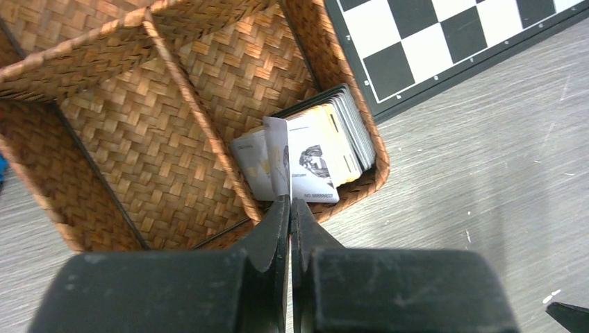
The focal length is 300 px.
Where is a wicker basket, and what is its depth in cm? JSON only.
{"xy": [129, 103], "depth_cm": 23.1}
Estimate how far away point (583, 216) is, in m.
0.343
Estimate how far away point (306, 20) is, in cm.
20.5
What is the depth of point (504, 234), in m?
0.324
